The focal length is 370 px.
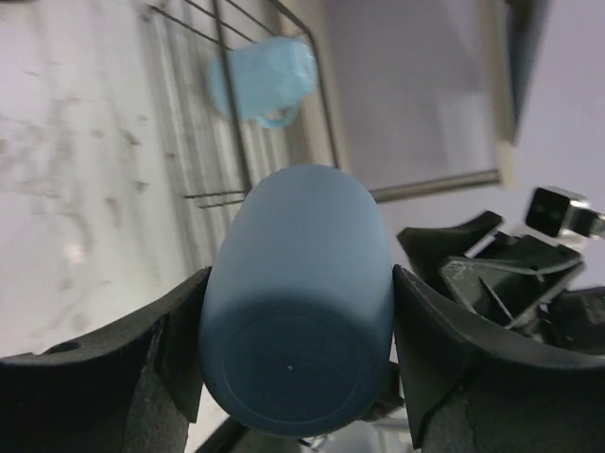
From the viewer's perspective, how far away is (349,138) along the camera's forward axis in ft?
2.728

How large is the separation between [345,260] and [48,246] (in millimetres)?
254

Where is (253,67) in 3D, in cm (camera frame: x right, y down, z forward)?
(-6.0, -17.9, 41.1)

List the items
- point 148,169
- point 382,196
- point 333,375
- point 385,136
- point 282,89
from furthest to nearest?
1. point 385,136
2. point 382,196
3. point 282,89
4. point 148,169
5. point 333,375

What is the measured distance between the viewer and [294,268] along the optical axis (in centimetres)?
10.2

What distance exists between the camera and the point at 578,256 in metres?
0.294

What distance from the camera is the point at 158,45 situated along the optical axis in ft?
1.322

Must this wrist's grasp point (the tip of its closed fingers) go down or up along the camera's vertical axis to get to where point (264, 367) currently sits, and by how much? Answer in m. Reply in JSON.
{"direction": "down", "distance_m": 0.021}

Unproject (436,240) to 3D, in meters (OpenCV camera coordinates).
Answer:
(0.114, 0.011, 0.329)

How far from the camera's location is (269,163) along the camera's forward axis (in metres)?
0.602

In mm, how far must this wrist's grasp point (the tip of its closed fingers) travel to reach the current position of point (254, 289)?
52

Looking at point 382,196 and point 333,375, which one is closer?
point 333,375

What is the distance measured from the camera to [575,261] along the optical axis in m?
0.294

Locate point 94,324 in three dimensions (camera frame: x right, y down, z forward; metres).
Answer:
(-0.169, 0.076, 0.291)

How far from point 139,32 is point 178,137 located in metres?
0.110

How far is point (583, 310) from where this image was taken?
342 mm

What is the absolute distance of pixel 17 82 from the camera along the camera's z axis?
26.4cm

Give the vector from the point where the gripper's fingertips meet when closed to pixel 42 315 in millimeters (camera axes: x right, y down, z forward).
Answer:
(-185, 43, 108)

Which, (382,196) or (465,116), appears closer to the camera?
(382,196)

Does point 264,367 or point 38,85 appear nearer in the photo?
point 264,367

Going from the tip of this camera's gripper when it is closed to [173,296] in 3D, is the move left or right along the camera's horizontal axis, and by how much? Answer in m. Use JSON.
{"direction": "left", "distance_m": 0.037}

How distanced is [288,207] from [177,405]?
0.236 feet

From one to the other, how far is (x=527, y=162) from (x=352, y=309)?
764mm

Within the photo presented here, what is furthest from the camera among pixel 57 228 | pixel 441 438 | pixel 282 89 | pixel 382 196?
pixel 382 196

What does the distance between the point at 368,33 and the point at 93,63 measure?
0.621 m

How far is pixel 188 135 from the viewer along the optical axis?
0.428m

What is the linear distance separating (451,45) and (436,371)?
0.802 metres
